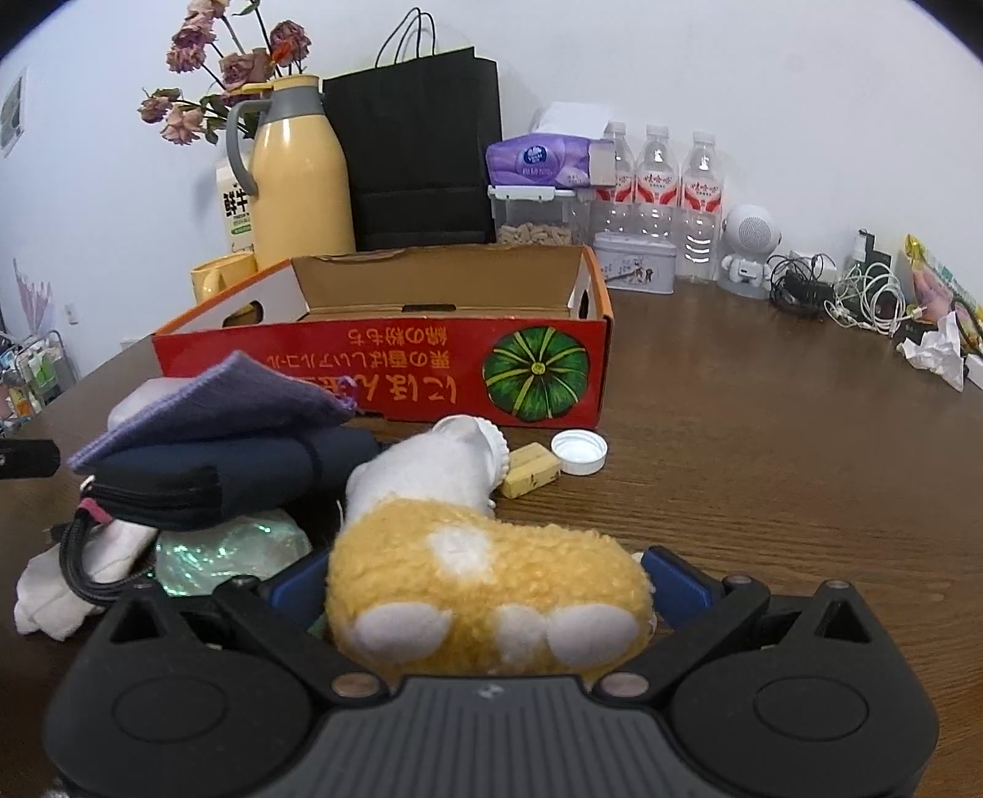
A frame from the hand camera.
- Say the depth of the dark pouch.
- 12.4 cm
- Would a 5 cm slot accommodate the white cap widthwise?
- Yep
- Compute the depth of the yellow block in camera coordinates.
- 22.1 cm
